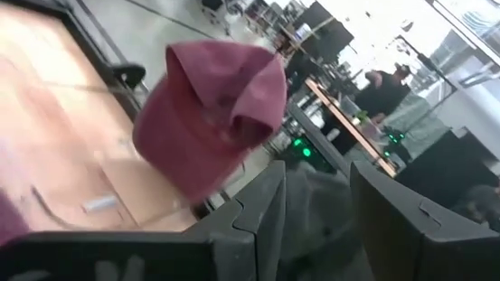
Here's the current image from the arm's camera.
Prompt: Lateral shift needed to align the end effector with the hat at pixel column 210, row 115, in cm? A rough figure will do. Write numbers in words.
Response: Left twelve centimetres

Prompt: how far till the fingertips are even with the hat at pixel column 210, row 115
Give it in cm. A rough figure will do. Write numbers in words.
Response: Twenty-nine centimetres

